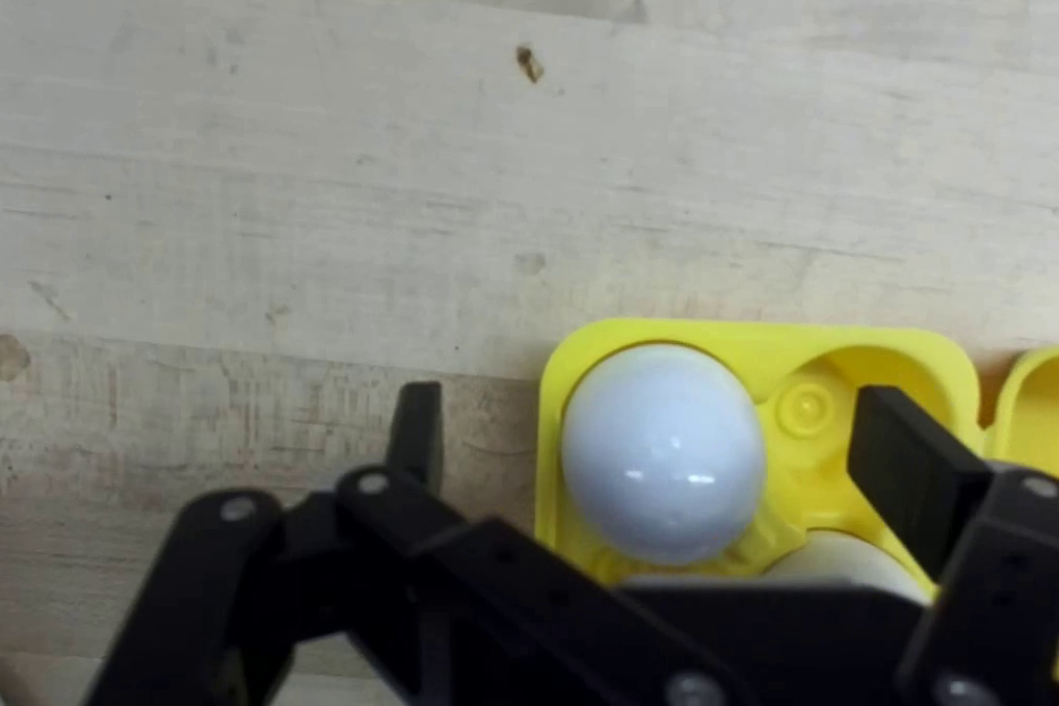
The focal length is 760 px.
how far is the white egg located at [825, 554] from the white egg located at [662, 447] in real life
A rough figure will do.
The straight-line distance between the white egg located at [662, 447] and the white egg located at [825, 554] is 6 centimeters.
